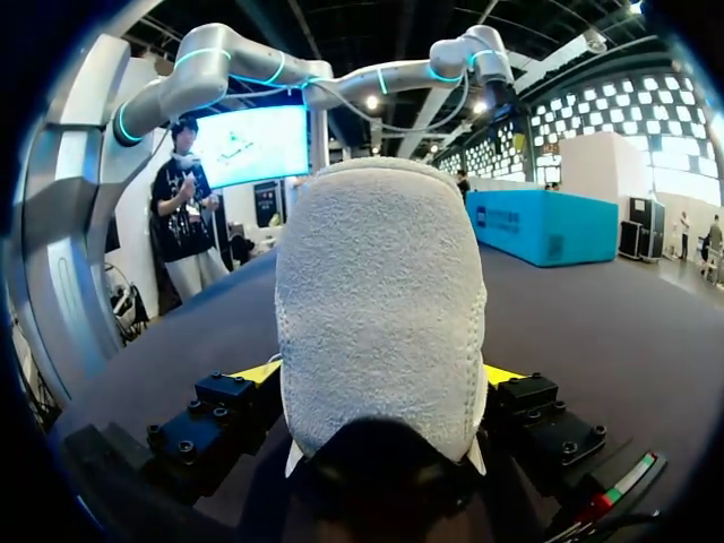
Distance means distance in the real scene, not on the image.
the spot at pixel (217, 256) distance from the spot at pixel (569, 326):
1708 mm.
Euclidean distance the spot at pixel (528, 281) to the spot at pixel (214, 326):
435 mm.
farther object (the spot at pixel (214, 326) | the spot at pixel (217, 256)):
The spot at pixel (217, 256).
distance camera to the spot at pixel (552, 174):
4404 mm.
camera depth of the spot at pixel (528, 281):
308 mm.
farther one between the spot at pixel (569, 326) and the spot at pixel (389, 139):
The spot at pixel (389, 139).
